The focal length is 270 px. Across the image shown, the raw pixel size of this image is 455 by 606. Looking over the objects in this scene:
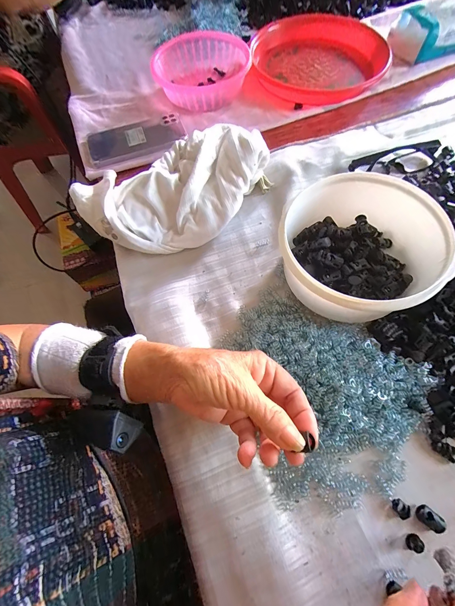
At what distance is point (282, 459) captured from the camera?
26.0 centimetres

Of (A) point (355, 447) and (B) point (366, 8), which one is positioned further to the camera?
(B) point (366, 8)

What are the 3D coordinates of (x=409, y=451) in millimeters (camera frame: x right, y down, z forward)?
(176, 145, 257)

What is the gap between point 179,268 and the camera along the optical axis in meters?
0.36

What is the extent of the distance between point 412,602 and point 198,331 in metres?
0.28

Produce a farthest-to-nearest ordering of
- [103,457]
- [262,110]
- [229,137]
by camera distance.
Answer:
[262,110], [229,137], [103,457]

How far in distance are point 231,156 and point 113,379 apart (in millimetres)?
304

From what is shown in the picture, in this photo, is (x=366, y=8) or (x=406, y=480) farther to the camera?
(x=366, y=8)

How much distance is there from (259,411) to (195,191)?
0.939 feet

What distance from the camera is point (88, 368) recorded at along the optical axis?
23.8 centimetres

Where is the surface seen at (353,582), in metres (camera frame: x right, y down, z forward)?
(0.107, 0.238, 0.226)

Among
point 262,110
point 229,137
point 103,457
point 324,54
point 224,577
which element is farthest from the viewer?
point 324,54

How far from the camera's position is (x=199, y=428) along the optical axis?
0.896 ft

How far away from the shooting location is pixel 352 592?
22.3 centimetres

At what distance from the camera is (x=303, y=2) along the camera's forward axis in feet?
1.93

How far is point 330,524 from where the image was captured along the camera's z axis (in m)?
0.24

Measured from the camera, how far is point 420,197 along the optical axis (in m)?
0.26

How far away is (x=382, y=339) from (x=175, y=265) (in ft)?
0.88

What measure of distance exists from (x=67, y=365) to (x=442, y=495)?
14.41 inches

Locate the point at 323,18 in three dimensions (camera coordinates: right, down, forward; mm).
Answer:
(213, -633, 590)

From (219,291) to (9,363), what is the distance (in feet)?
0.74

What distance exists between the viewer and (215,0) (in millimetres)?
653

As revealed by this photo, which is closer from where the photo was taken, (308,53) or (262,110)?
(262,110)
